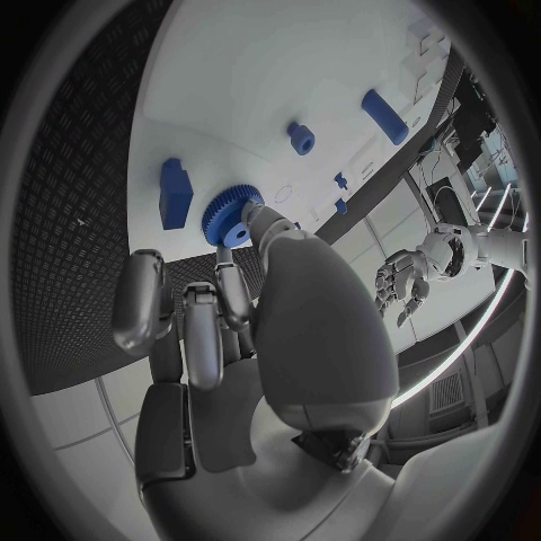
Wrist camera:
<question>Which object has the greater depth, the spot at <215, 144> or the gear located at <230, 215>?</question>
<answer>the gear located at <230, 215></answer>
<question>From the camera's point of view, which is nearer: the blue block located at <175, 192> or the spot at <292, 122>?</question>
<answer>the blue block located at <175, 192></answer>
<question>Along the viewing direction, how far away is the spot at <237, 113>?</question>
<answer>about 67 millimeters</answer>
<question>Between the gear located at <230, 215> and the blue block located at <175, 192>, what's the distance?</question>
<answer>about 64 millimeters</answer>
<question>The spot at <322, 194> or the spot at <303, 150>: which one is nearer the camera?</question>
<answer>the spot at <303, 150></answer>
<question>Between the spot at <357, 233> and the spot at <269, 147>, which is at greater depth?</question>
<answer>the spot at <357, 233></answer>
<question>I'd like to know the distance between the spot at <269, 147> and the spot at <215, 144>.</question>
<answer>about 42 millimeters</answer>
